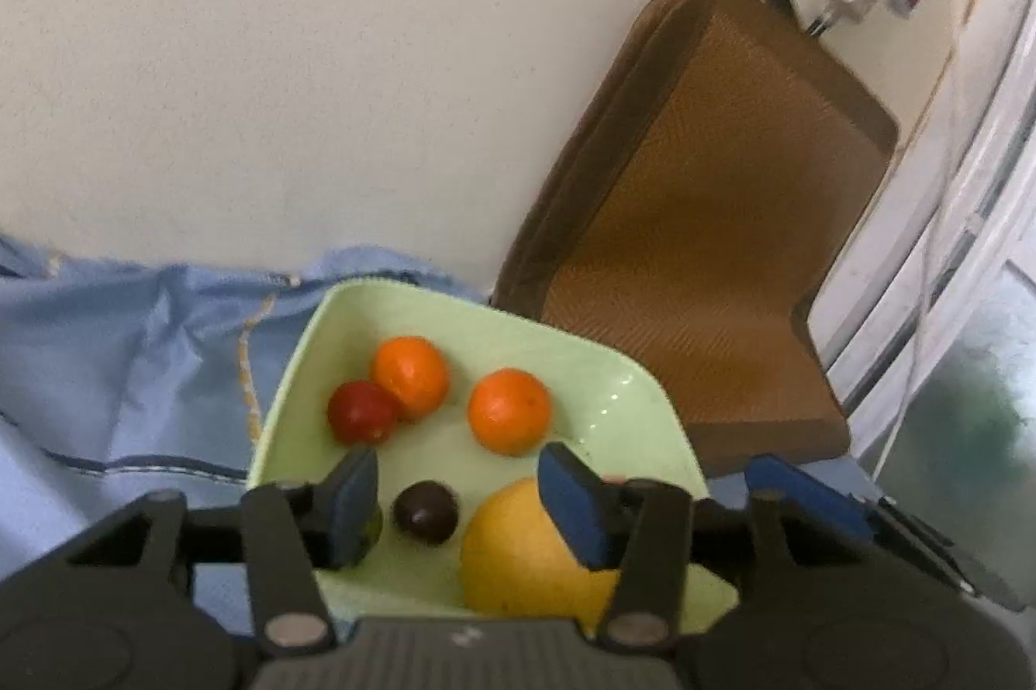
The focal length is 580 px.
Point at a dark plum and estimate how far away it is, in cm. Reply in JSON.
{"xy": [426, 512], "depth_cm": 19.5}
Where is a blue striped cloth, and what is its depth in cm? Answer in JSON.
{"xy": [26, 372], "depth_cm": 19.8}
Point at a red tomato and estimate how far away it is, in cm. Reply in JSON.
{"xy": [361, 412], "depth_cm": 23.4}
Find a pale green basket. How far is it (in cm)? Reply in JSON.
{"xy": [639, 388], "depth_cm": 28.0}
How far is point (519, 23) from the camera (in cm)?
26.2
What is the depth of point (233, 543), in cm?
8.8
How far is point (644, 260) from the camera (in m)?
0.371
